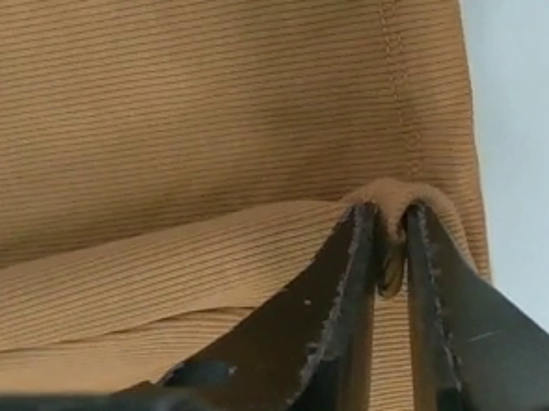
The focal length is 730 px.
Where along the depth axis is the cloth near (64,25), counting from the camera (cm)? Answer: Around 17.1 cm.
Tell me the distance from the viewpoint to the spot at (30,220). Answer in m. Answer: I'd say 0.194 m.
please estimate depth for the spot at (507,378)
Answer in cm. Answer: Roughly 6.8 cm.
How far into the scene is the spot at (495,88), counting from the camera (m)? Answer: About 0.161 m.
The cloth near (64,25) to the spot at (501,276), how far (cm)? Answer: They're about 11.8 cm apart.
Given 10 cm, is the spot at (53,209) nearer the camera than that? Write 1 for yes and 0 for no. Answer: 0
